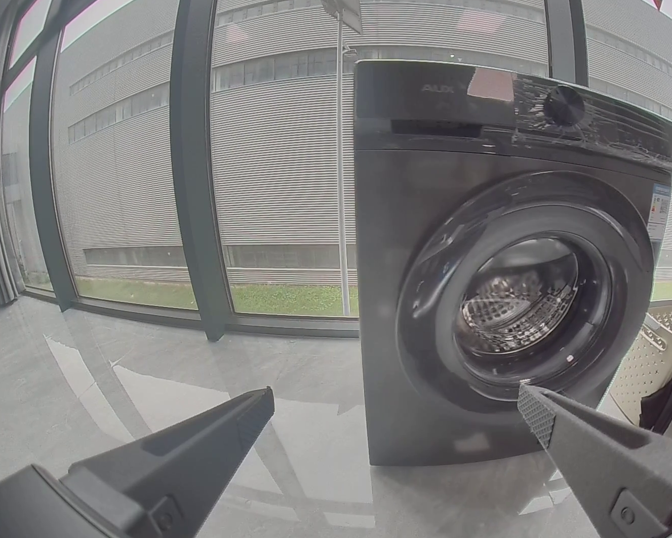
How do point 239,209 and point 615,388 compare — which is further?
point 239,209

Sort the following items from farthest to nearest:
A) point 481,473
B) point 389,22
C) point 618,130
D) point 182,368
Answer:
1. point 182,368
2. point 389,22
3. point 481,473
4. point 618,130

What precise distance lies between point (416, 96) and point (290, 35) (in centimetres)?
91.5

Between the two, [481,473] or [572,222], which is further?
[481,473]

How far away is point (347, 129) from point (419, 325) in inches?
31.95

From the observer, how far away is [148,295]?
139.9 cm

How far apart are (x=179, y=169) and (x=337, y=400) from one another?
1.015m

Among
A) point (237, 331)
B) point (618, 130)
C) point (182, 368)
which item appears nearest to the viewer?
point (618, 130)

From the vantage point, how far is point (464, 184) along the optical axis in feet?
1.014

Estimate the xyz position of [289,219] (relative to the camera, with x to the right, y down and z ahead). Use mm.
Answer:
(-191, -200, 1078)

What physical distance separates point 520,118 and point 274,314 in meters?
1.208

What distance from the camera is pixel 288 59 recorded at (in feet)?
2.790

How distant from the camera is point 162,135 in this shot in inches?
41.32

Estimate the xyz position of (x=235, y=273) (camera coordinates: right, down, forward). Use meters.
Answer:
(-0.468, 0.024, 1.220)

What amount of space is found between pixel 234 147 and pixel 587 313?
1.261 metres

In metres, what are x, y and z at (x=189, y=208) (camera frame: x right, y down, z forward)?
(-0.586, -0.229, 0.989)

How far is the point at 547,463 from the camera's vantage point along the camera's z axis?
452mm

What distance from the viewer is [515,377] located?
412 mm

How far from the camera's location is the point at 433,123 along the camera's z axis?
28.6 cm

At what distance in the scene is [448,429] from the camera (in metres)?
0.479

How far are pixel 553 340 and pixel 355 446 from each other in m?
0.570

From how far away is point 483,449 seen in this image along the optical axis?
0.493 m

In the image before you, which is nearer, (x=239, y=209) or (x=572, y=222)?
(x=572, y=222)
